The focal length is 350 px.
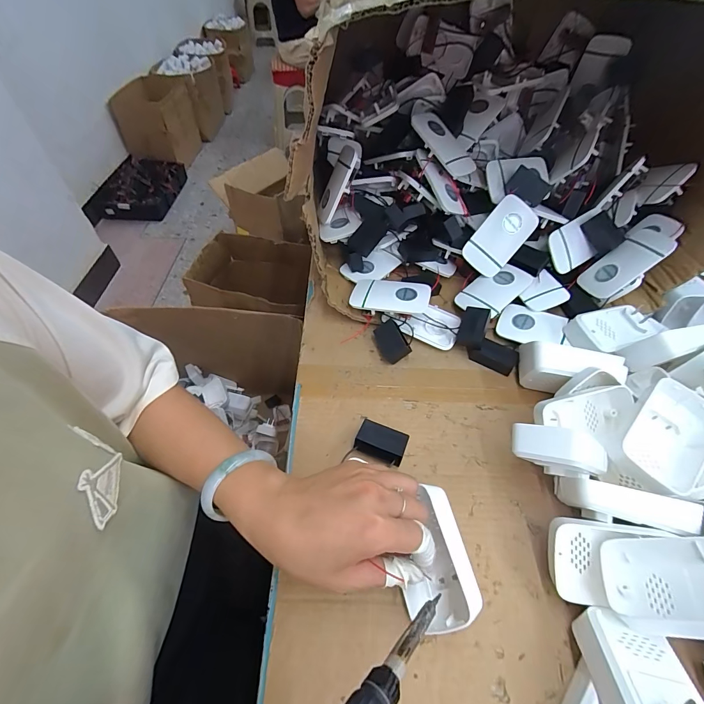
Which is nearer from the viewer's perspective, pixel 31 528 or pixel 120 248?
pixel 31 528

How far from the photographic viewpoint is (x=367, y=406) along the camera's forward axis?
1.274ft

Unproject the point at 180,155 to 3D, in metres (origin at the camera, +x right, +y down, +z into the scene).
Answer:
(-0.990, -1.133, 2.044)

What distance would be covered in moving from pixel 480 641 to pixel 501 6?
757mm

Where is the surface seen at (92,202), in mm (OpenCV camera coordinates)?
(-1362, -784, 1863)

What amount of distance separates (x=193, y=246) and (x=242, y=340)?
97.7 cm

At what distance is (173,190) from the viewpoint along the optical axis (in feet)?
6.637

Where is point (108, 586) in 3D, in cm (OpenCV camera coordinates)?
(-15.5, 14.9, 22.6)

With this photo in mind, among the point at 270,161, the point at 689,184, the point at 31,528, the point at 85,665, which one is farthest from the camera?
the point at 270,161

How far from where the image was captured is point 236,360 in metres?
1.168

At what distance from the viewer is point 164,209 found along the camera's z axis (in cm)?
189.3

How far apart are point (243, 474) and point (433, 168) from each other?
0.419 meters

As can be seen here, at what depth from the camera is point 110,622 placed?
23.0 cm

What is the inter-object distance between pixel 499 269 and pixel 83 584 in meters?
0.503

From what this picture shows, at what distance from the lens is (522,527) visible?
31.9 centimetres

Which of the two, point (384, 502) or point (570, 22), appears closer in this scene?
point (384, 502)

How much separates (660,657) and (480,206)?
0.499 m

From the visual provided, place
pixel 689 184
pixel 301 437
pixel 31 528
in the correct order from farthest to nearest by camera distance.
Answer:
pixel 689 184 > pixel 301 437 > pixel 31 528

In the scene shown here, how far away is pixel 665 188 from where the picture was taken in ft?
1.448

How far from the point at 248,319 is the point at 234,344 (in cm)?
14.7

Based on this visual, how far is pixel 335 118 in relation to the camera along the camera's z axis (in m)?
0.522

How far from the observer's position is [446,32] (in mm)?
509
